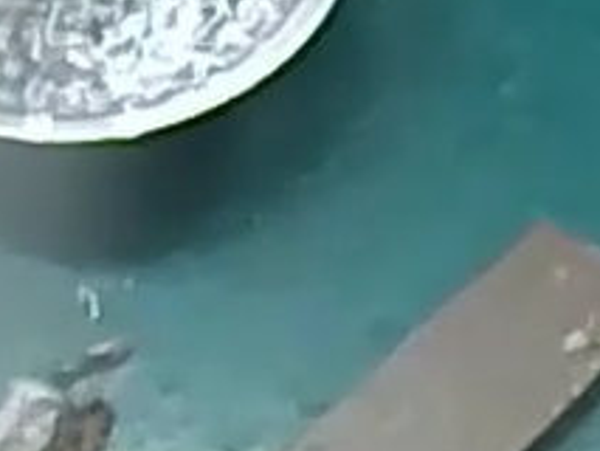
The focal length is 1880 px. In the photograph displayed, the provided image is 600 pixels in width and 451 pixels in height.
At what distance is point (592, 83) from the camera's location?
0.450m

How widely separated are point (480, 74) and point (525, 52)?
0.012 m

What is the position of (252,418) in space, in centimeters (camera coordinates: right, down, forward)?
(-1.1, 4.2, 41.4)

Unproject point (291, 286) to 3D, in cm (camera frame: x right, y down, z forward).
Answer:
(-0.2, 1.4, 43.2)

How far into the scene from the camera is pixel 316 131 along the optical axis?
1.468 ft

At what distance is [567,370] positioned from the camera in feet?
1.319

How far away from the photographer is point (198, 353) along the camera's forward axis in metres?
0.423

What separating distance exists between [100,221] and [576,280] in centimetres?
10.9

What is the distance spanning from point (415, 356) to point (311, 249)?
0.049m

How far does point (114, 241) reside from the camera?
0.434 m

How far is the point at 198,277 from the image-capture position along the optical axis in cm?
43.2

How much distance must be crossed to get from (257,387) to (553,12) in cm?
11.9

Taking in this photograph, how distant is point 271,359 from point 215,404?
17 mm

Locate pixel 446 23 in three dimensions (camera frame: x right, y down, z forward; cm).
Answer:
(3.5, -4.9, 45.7)

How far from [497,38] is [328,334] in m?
0.086

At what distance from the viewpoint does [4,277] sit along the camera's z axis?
1.410ft

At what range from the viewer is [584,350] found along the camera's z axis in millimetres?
404

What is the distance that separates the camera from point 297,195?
44.2 cm
